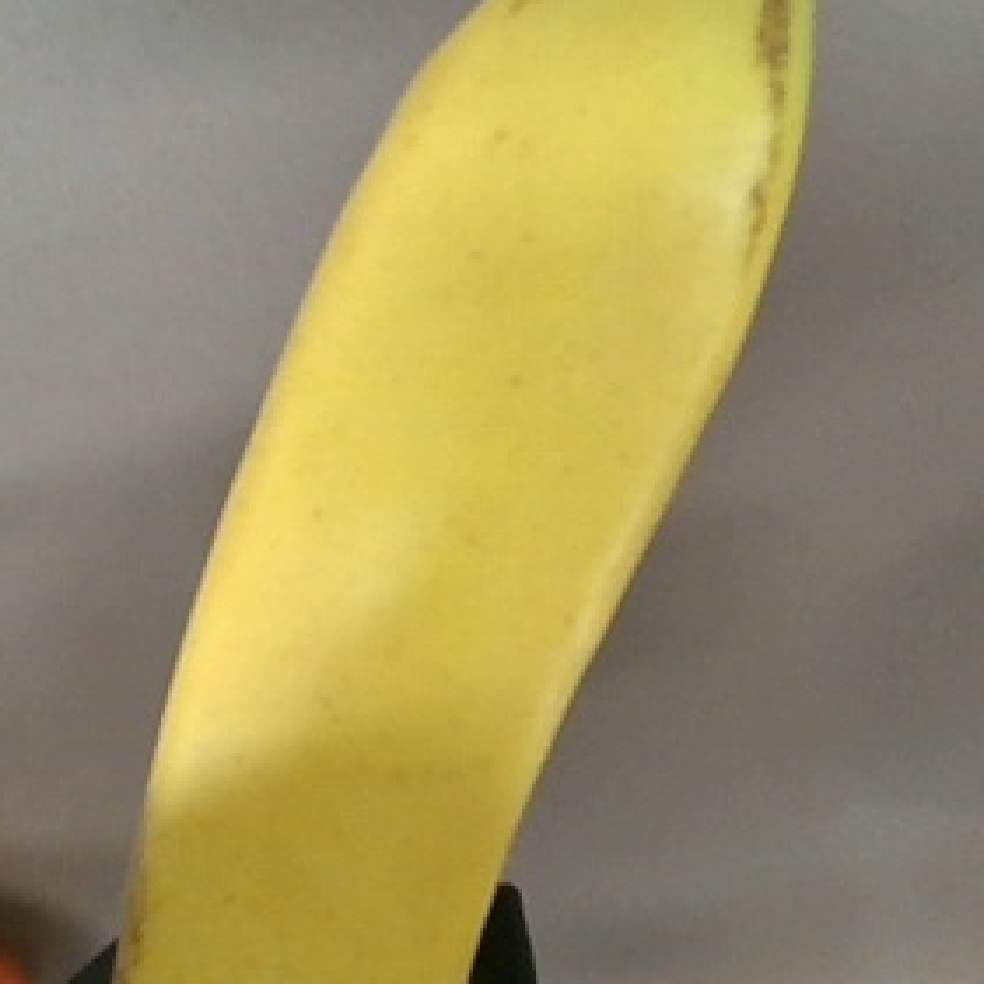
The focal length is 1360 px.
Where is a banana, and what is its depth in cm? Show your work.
Pixel: (530, 295)
Edges: (230, 500), (604, 628)
Size in pixels = sqrt((604 - 230)**2 + (628 - 500)**2) = 395 px
Physical size ~ 3.2 cm
Distance from the camera = focal length * physical size / size in pixels = 1360 * 3.2 / 395 = 11.0 cm
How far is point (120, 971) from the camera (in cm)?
11.6
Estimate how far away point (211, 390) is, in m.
0.231
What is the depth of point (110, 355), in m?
0.230
